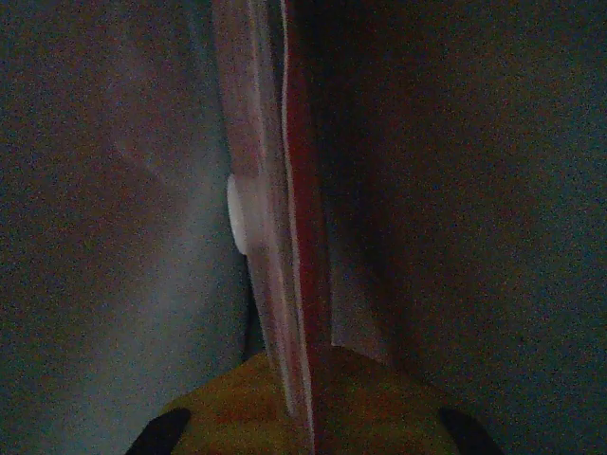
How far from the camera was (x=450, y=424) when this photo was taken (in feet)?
0.190

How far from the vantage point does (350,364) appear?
0.080 metres

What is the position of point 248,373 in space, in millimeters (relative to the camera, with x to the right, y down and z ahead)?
(-11, 29, 76)

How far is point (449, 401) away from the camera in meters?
0.065

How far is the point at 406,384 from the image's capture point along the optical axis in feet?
0.231

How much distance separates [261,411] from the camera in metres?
0.066

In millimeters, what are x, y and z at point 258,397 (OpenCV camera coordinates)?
(-8, 31, 70)

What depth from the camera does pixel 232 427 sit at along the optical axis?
0.059 m

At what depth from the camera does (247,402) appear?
7.0cm

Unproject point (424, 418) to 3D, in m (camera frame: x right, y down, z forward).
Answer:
(0.019, 0.030, 0.059)

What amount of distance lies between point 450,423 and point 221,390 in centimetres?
4.0

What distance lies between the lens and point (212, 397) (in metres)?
0.068

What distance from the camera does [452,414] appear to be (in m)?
0.061
